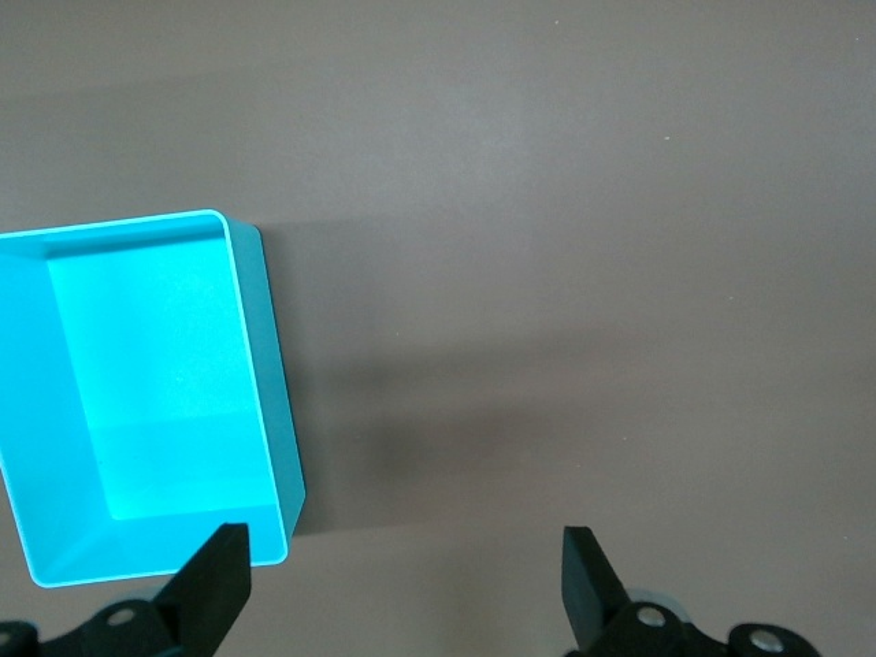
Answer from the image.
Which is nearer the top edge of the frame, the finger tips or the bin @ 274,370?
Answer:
the bin @ 274,370
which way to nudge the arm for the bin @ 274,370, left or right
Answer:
left
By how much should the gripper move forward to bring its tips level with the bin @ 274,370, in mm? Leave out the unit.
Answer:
342
